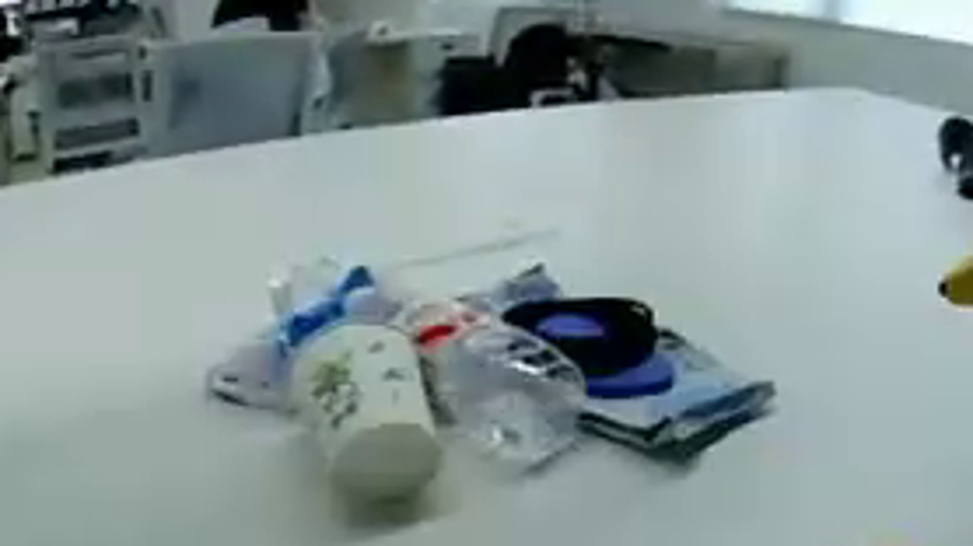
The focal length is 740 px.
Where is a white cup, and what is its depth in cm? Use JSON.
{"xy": [358, 383], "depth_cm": 35.2}
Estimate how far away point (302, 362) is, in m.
0.388
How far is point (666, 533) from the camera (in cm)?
31.5
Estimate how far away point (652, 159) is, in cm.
98.0
